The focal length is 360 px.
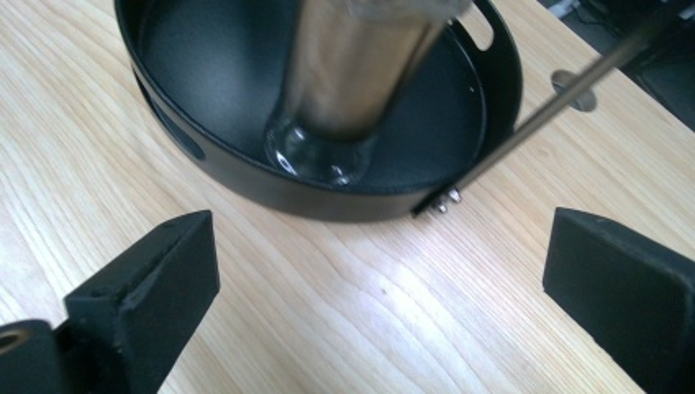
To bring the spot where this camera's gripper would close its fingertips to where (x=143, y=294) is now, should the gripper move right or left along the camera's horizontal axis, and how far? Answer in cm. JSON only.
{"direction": "left", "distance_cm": 4.2}

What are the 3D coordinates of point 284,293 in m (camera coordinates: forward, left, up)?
(0.177, 0.031, -0.048)

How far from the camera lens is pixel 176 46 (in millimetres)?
218

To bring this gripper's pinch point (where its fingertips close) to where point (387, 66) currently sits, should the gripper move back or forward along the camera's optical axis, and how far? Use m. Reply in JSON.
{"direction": "forward", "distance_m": 0.024}

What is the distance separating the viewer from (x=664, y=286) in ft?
0.199

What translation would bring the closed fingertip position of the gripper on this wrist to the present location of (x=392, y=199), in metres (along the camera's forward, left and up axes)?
(0.064, -0.014, 0.005)

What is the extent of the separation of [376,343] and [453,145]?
143mm

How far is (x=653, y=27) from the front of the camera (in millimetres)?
108

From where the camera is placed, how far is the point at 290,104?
0.169 metres

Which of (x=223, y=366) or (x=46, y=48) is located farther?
(x=46, y=48)

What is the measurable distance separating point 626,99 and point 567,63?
68 mm

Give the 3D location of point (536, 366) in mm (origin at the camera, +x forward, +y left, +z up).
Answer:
(198, -107, -95)

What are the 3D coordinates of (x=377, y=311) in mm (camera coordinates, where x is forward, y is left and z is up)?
(186, -16, -60)

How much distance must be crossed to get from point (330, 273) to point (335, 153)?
63mm

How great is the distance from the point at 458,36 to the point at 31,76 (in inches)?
11.54

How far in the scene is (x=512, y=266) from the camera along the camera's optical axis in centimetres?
22.3

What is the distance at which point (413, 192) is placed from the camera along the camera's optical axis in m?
0.176

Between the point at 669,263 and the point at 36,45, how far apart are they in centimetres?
28.2

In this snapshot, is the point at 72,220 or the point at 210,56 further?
the point at 210,56

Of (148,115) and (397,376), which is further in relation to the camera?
(148,115)

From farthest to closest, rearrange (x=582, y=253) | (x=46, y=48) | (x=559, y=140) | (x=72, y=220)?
(x=559, y=140), (x=46, y=48), (x=72, y=220), (x=582, y=253)

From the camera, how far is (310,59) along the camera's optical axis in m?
0.143

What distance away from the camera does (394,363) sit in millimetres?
177

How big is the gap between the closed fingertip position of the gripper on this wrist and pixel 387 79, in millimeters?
62

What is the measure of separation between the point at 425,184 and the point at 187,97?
14.3 cm

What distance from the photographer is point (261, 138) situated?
20.8 centimetres

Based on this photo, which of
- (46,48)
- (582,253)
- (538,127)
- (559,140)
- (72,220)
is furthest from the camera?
(559,140)
